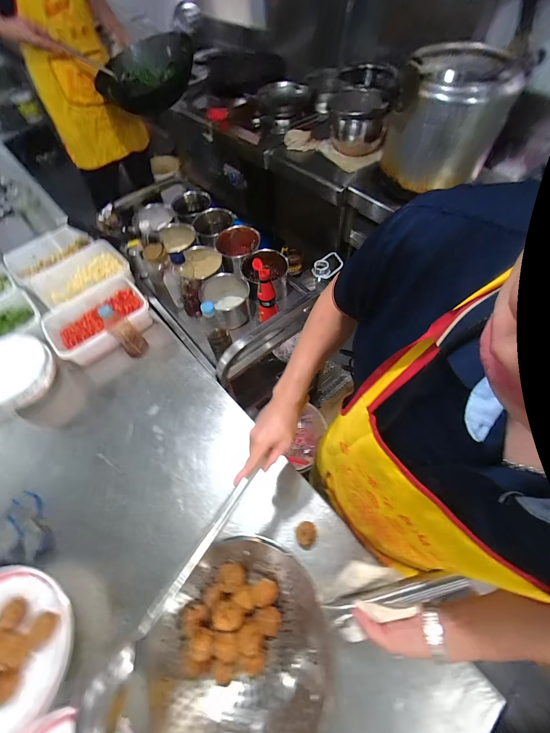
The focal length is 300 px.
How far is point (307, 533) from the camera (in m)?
0.582
